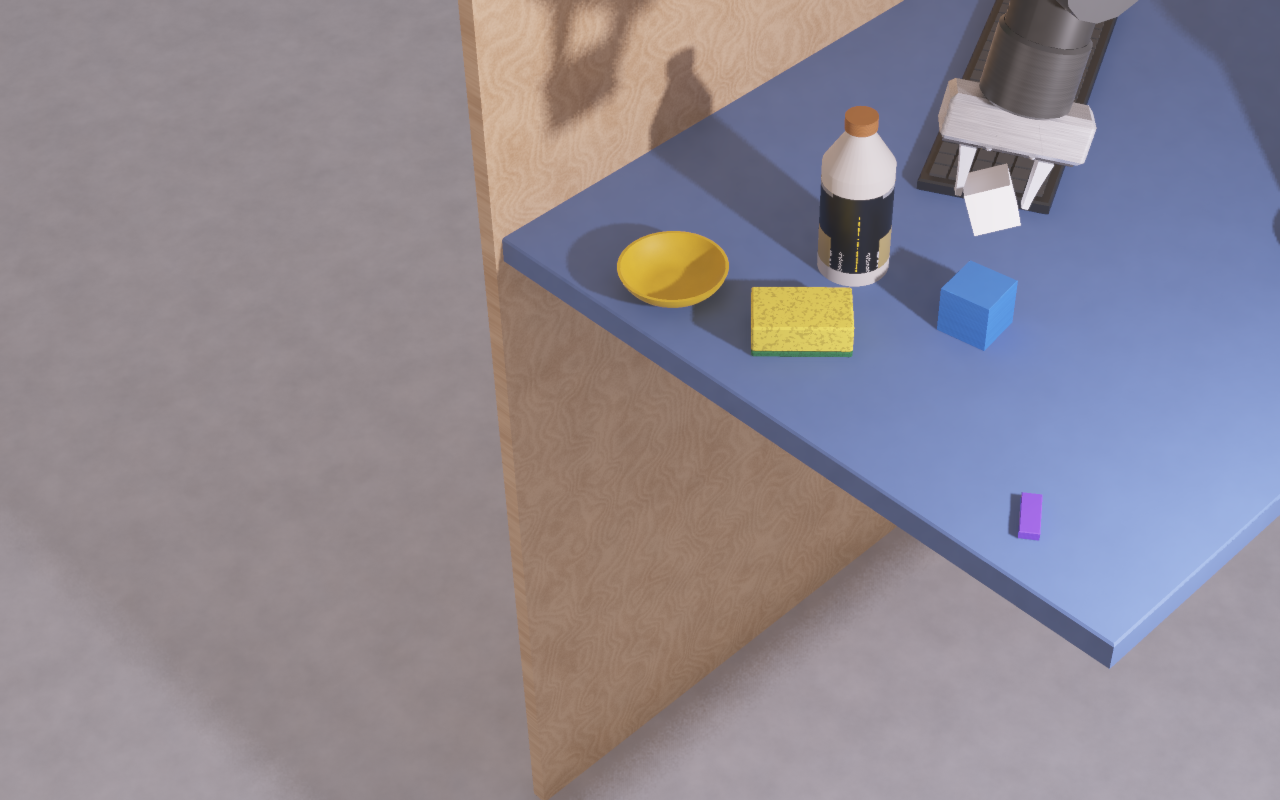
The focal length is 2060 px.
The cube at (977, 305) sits 1.81m from the camera.
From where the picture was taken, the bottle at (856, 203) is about 1.85m away.
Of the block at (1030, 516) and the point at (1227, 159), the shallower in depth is the block at (1030, 516).
